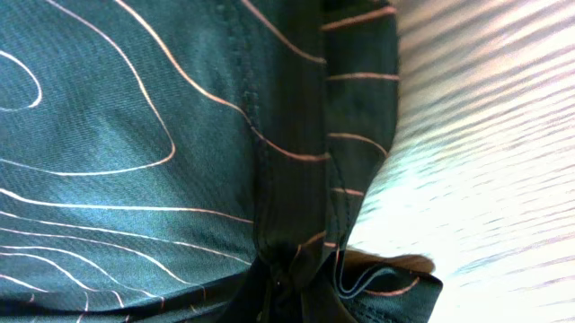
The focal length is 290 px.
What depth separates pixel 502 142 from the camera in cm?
7.4

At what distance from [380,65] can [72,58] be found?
0.232 ft

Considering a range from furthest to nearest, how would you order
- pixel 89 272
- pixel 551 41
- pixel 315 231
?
1. pixel 89 272
2. pixel 315 231
3. pixel 551 41

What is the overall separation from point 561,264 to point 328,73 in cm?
9.9

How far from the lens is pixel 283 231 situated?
8.6cm

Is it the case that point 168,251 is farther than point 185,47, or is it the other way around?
point 168,251

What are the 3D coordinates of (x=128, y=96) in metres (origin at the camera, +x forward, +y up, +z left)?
(0.071, 0.016, 0.039)

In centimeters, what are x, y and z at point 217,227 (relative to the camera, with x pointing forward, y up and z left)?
(8.9, -2.0, 2.0)

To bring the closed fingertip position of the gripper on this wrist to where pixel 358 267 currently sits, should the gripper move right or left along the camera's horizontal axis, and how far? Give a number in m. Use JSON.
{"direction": "right", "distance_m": 0.025}

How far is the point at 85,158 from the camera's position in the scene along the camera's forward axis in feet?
0.260

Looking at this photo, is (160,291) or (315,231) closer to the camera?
(315,231)

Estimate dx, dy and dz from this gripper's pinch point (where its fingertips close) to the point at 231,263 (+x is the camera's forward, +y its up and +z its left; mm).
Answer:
(3, 0, 18)

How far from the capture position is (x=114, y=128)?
0.075 meters

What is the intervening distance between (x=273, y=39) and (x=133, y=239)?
0.077 m

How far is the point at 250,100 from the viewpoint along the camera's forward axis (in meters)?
0.070

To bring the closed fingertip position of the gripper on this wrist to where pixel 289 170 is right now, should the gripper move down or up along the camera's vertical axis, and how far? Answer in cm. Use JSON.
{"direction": "up", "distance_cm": 3.2}

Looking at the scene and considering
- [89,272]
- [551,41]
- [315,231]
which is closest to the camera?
[551,41]

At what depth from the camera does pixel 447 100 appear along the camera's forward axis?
0.228 feet

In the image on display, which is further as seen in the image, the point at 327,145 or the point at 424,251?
the point at 424,251

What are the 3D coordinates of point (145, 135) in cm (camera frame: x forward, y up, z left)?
(7.5, 0.7, 3.6)

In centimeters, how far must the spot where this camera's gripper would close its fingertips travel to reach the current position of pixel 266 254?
1.0

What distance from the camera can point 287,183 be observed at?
79mm

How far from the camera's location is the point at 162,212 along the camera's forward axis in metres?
0.087

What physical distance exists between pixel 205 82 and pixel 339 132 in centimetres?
3.4

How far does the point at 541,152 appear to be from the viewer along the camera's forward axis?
7.5cm

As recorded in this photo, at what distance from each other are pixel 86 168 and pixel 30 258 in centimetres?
5.4

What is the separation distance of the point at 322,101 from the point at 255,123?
0.017 m
